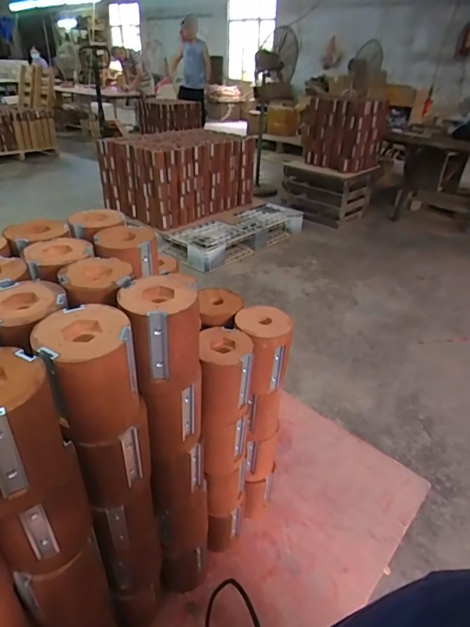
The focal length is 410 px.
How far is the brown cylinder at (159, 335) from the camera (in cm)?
42.2
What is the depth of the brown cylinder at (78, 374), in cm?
36.5
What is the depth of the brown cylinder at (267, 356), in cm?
57.3
